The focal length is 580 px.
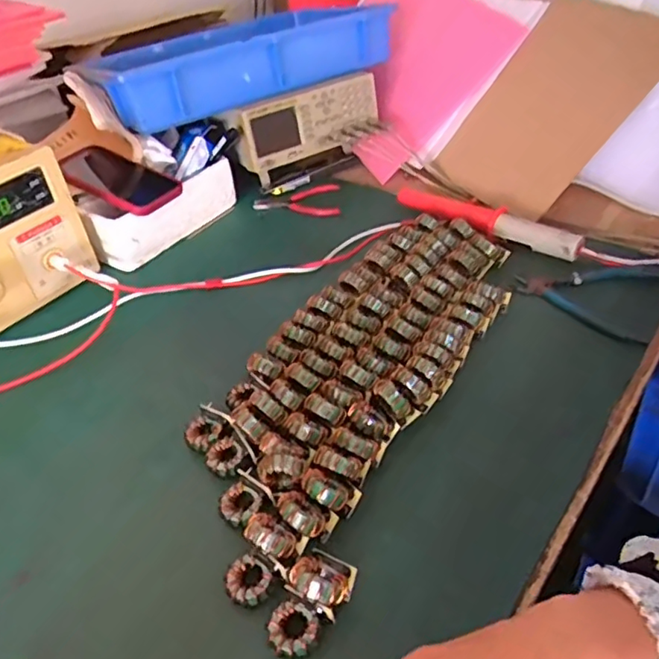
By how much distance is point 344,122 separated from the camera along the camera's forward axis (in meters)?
0.822

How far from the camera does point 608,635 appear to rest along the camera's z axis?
285 mm

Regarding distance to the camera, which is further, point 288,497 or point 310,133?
point 310,133

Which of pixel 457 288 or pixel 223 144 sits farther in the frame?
pixel 223 144

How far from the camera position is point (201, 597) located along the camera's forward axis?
0.393 metres

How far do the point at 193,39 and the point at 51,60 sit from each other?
21.8cm

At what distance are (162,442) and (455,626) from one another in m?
0.275

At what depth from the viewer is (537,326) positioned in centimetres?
57.5

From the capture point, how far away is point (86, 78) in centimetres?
75.1

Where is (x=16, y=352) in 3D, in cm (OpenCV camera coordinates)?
(-32.4, 2.4, 60.1)

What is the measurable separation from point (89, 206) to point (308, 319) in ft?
1.168

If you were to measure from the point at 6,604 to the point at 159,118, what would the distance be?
0.555 m

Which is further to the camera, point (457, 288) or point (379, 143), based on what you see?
point (379, 143)

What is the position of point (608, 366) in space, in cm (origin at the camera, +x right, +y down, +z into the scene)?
(25.7, 3.4, 53.5)

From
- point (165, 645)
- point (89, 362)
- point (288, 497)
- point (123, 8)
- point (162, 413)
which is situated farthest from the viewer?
point (123, 8)

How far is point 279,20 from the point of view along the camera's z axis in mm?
1024

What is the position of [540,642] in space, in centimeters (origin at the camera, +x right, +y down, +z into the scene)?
(10.1, 15.0, 27.9)

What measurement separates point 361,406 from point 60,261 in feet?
1.304

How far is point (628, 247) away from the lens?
2.165 ft

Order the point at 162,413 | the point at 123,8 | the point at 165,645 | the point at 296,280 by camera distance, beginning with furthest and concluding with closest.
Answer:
1. the point at 123,8
2. the point at 296,280
3. the point at 162,413
4. the point at 165,645

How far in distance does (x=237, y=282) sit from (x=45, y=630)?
0.397 metres

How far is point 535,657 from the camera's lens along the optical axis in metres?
0.273

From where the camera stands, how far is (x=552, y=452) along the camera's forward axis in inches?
19.16
